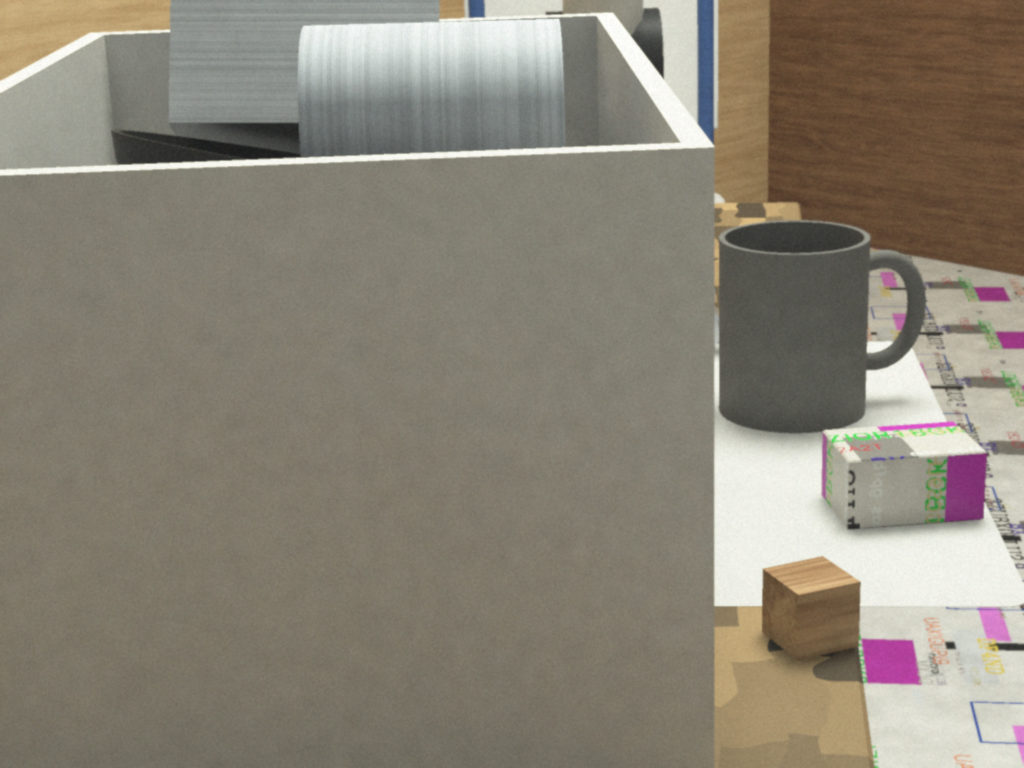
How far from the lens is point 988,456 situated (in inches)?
117.94

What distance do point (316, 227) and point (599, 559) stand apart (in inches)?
5.33

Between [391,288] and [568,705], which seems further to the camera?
[568,705]

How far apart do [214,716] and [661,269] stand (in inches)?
7.95

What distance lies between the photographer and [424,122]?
62.5cm

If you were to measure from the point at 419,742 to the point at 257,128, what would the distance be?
304mm

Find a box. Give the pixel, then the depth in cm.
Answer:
(903, 475), 78.1 cm

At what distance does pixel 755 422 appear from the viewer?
0.92m

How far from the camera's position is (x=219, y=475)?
0.53m

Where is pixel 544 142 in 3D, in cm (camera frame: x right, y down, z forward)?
(1.2, -8.8, 62.8)

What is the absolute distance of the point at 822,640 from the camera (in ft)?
2.20

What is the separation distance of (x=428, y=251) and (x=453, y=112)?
132 mm

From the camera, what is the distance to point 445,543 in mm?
535

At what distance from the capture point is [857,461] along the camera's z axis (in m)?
0.78

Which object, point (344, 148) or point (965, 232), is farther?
point (965, 232)

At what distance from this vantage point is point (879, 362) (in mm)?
947

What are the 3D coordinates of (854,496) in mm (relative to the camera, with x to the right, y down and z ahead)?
(155, 51, 781)

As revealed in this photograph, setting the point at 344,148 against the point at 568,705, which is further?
the point at 344,148
